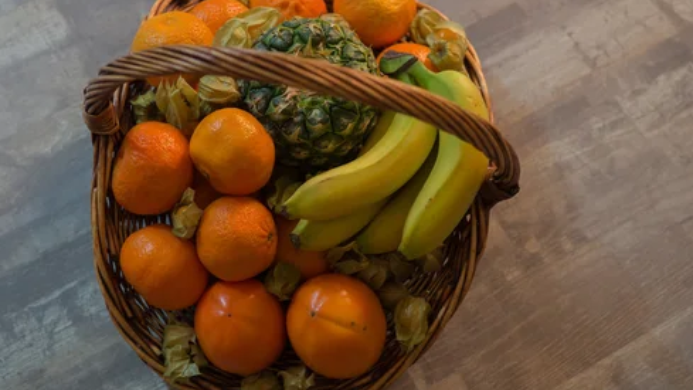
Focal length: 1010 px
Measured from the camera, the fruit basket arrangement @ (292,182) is 881 mm away.
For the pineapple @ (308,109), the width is 126 mm.
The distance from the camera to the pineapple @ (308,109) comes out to 828 mm.
